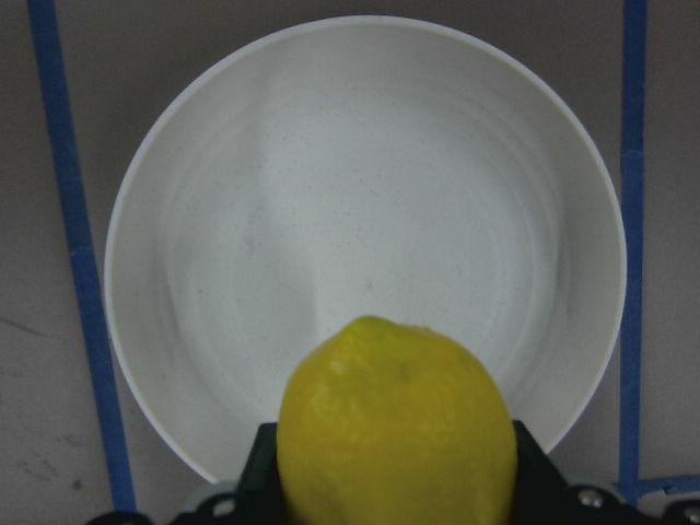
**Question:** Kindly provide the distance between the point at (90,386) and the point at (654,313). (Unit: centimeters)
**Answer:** Best guess: 25.3 cm.

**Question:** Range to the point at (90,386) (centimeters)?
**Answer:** Depth: 21.9 cm.

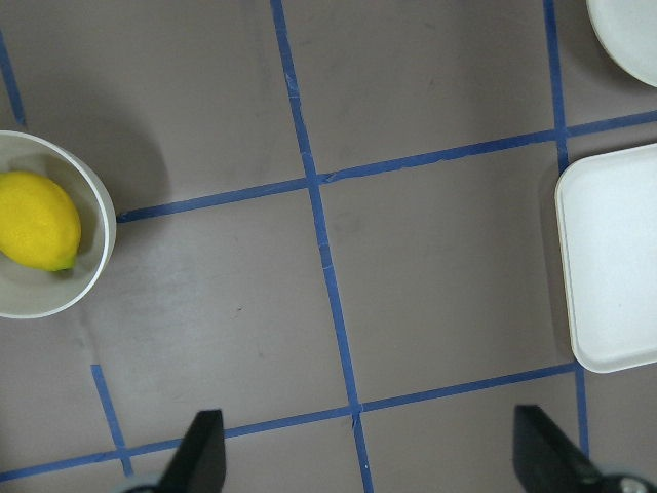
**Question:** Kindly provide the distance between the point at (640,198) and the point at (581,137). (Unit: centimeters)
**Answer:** Best guess: 8.6 cm.

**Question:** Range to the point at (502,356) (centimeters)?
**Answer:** Depth: 49.5 cm.

